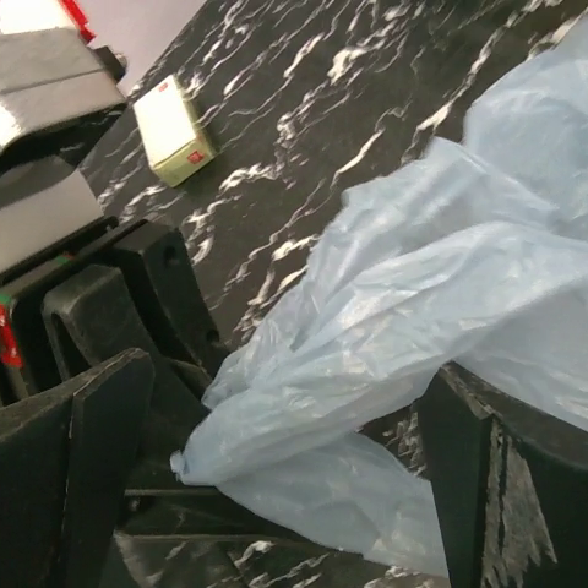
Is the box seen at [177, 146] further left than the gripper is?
yep

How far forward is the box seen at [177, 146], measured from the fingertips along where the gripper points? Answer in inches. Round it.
14 inches

